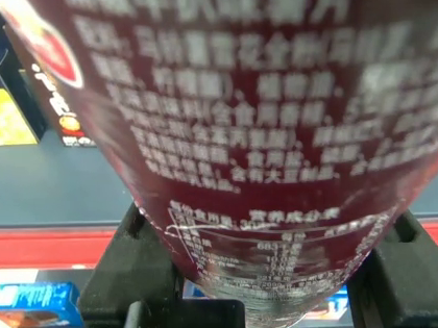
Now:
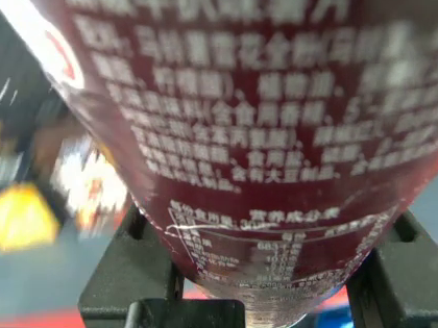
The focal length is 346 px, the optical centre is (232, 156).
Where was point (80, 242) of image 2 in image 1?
[61, 157]
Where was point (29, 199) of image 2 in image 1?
[3, 99]
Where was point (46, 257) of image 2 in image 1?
[21, 168]
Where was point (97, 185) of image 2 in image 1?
hidden
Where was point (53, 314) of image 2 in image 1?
[24, 232]
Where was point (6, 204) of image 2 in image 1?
out of view
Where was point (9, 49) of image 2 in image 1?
out of view
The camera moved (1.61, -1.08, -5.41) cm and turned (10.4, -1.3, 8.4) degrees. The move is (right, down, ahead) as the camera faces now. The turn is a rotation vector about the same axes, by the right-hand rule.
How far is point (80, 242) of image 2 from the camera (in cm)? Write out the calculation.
In image 1: (61, 157)
Lens distortion: small
Corrected for the turn = (61, 157) rotated by (-10.4, 1.3, -8.4) degrees = (73, 245)
Shift in x = 73 − 80 = -7 px, too small to triangulate
Depth ≈ 42.4 cm
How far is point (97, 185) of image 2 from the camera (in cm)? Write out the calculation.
In image 1: hidden, so can't triangulate
Depth ≈ 38.5 cm
